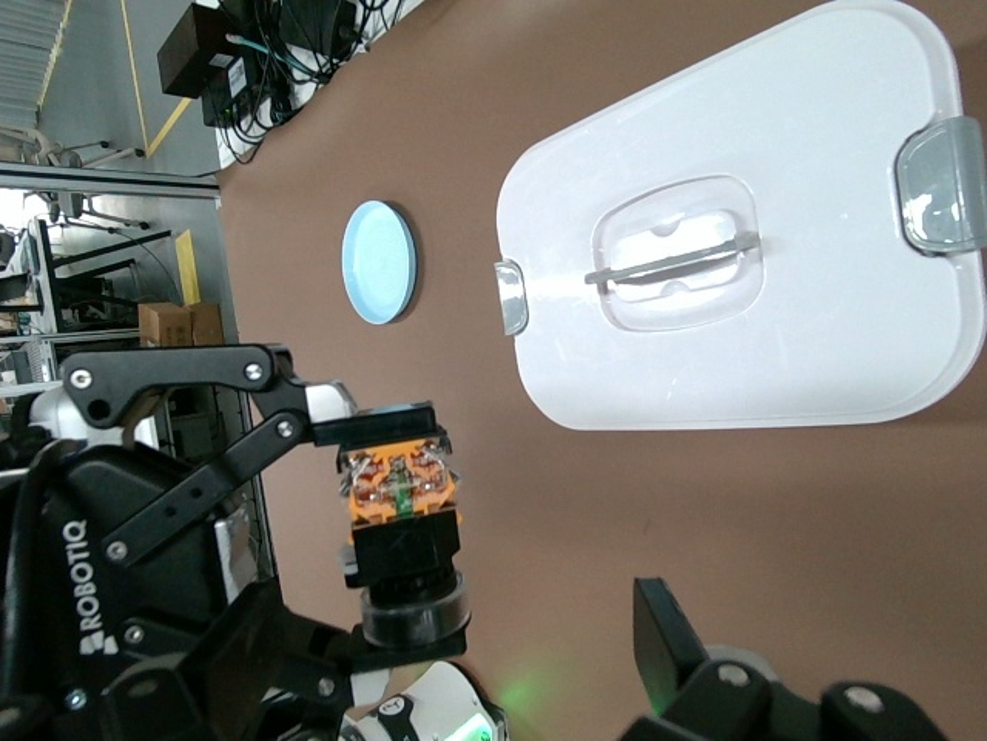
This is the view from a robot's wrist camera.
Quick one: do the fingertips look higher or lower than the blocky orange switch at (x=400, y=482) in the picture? lower
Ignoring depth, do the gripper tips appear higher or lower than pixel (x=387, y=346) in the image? lower
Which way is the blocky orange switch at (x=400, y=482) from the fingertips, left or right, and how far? 1.8 cm left
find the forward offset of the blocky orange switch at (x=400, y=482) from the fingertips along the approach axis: ~2.0 cm
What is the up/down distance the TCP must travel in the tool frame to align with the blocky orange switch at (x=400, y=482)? 2.4 cm up
